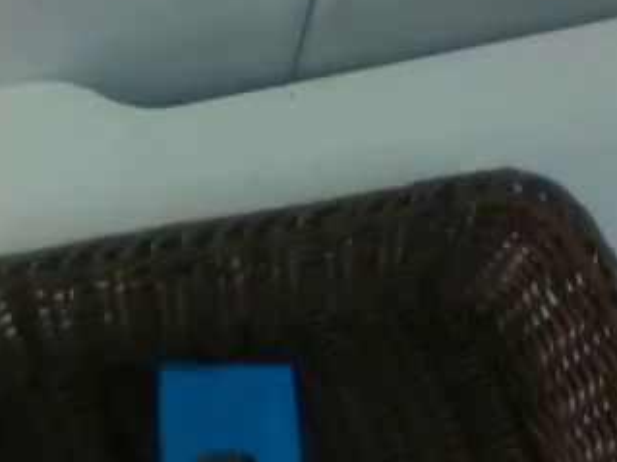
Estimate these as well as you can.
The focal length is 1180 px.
The blue cube near column 225, row 428 vs the spot at column 461, row 165, which is nearer the lens?
Answer:
blue cube near column 225, row 428
Let me know the depth of the spot at column 24, row 331. (Unit: meters)
Answer:
0.453
need distance the spot at column 49, row 395 to the blue cube near column 225, row 428
(Unit: meters)
Answer:
0.090
For the log: distance between the spot at column 254, row 294 and the spot at column 395, row 437? (Unit: meters)
Answer:
0.082
How far away does the spot at column 395, row 437 sit from the point where this was shot? (Unit: meters)
Answer:
0.488
At what distance from the camera does the spot at column 254, row 294 appear? (Unit: meters)
Answer:
0.478
Let me know the depth of the spot at column 451, row 209. (Unit: meters)
Answer:
0.481
